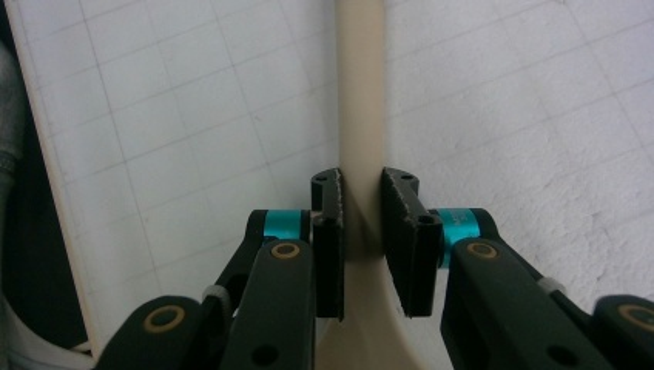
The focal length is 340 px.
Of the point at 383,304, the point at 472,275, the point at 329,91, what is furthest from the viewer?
the point at 329,91

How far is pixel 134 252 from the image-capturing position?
0.383 ft

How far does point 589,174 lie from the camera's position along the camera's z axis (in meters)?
0.11

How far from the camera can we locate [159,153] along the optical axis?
12.0cm

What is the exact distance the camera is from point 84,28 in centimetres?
12.8

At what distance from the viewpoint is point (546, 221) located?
10.9 cm

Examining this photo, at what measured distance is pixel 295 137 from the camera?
0.12 m

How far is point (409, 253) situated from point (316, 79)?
2.89 inches

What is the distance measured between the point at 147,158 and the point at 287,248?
78 millimetres

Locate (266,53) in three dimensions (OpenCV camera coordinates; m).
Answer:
(-0.022, -0.049, 0.123)

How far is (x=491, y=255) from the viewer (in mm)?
67

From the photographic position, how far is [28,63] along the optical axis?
0.13m

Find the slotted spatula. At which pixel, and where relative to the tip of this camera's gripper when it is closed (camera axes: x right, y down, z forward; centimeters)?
(360, 93), offset (0.1, -3.6, -1.2)

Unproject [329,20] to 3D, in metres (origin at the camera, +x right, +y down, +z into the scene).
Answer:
(0.001, -0.061, 0.123)

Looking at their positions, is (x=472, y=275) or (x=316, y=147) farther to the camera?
(x=316, y=147)

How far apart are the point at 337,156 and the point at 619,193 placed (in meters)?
0.09

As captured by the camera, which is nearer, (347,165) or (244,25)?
(347,165)
